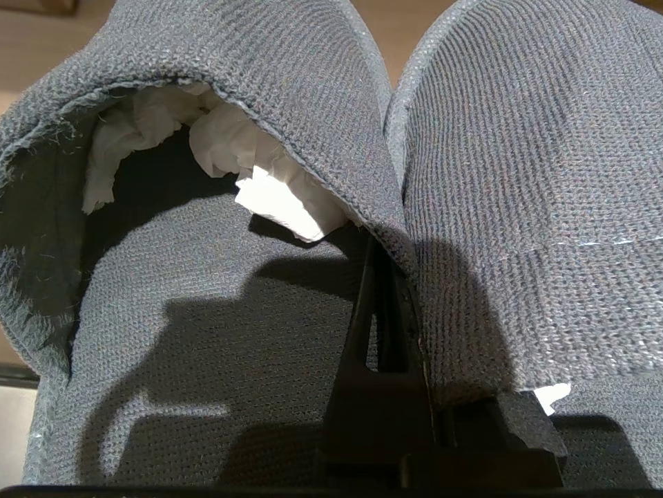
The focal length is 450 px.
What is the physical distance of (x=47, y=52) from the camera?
2.238 feet

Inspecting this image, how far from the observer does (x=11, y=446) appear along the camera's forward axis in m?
0.360

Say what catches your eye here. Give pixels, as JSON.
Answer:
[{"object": "slippers", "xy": [588, 208]}]

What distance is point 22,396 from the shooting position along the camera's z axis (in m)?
0.362

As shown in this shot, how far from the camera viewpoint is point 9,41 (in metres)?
0.687
